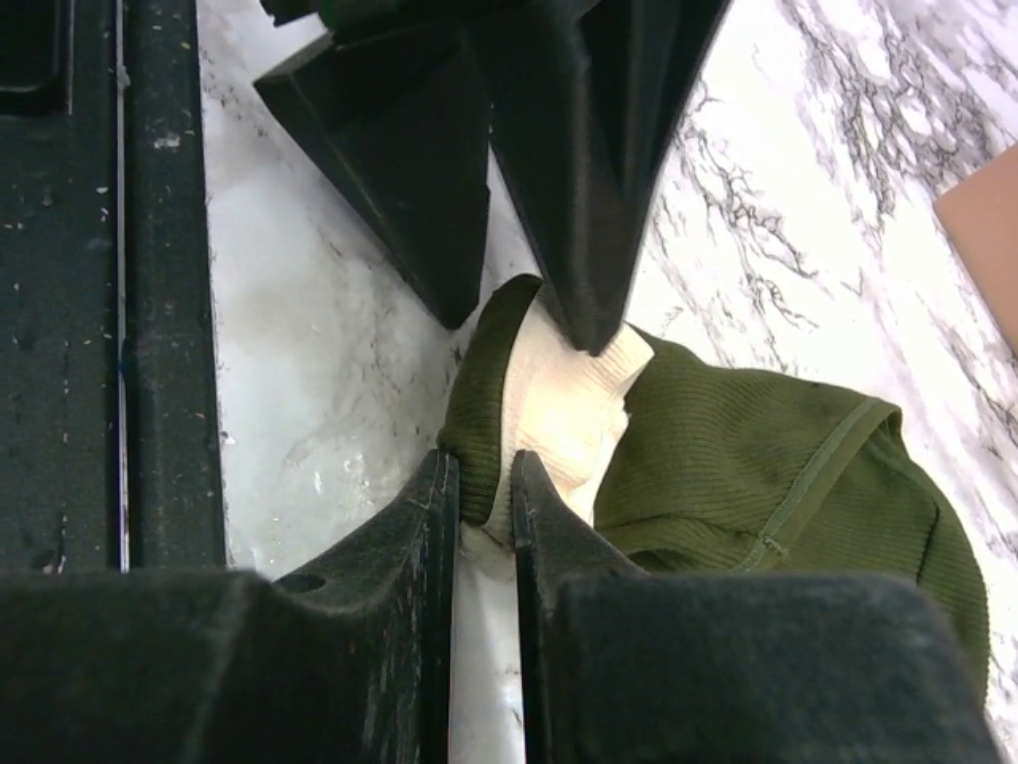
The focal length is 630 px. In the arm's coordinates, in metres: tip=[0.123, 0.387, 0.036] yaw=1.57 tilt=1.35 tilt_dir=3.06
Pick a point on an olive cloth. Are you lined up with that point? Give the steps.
Olive cloth: at (748, 470)
Spot straight below the gripper: (489, 468)
Error right in the picture ~ 0.075 m
Error up in the picture ~ 0.006 m
Picture right, in the arm's axes = (cos(yaw), sin(yaw)) = (cos(1.57), sin(1.57)) = (0.001, 1.000)
Picture up, in the arm's axes = (-sin(yaw), cos(yaw)) = (-1.000, 0.001)
Move = error right * picture right + error up * picture up = 0.075 * (0.001, 1.000) + 0.006 * (-1.000, 0.001) = (-0.006, 0.075) m
Goal = tip + move = (0.123, 0.387) + (-0.006, 0.075) = (0.117, 0.462) m
Distance to move = sqrt((-0.006)**2 + 0.075**2) = 0.075 m
Lined up (within 0.02 m)? 0.075 >= 0.02, so no
